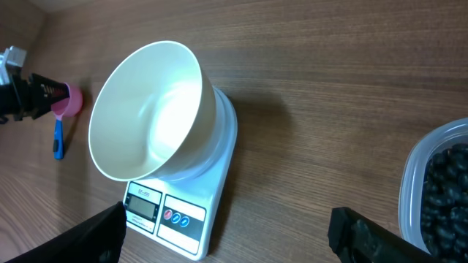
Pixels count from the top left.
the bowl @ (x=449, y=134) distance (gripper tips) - 16.1 centimetres
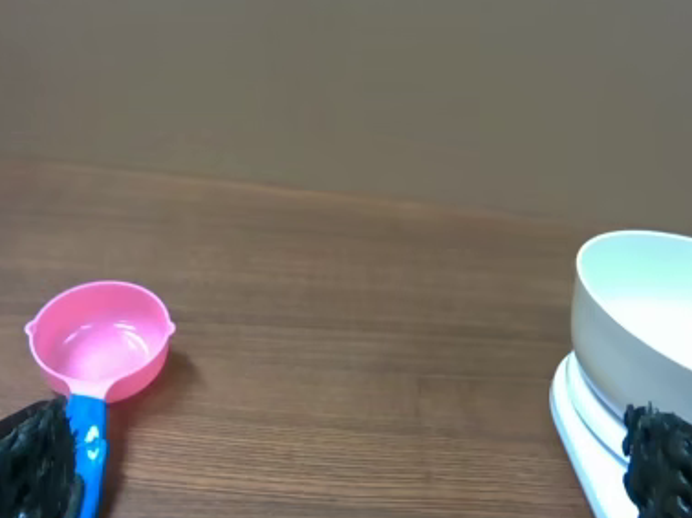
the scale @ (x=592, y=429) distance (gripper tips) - 28.1 centimetres
